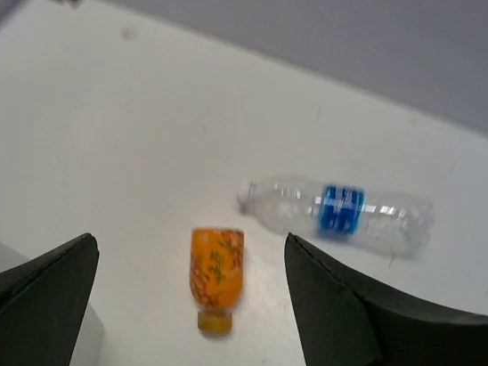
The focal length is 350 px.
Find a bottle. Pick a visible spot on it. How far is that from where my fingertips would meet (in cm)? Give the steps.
Where the fingertips would meet: at (190, 242), depth ≈ 14.9 cm
Bottle: at (386, 223), depth ≈ 39.4 cm
Forward = object depth - fingertip depth = 39.4 - 14.9 = 24.5 cm
Right of the fingertips ≈ 21.2 cm
Down from the fingertips ≈ 0.5 cm
Distance = √(forward² + right² + down²) = √(24.5² + 21.2² + 0.5²) = 32.4 cm
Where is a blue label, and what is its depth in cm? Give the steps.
Pixel: (342, 202)
Edge pixels: (337, 231), (344, 187)
Size in pixels = √((344 - 337)² + (231 - 187)²) = 45 px
Physical size ≈ 5.3 cm
Depth = focal length · physical size / size in pixels = 350 · 5.3 / 45 = 41.2 cm
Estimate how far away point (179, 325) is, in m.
0.43
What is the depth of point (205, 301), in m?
0.39
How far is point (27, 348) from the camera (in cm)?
9.2
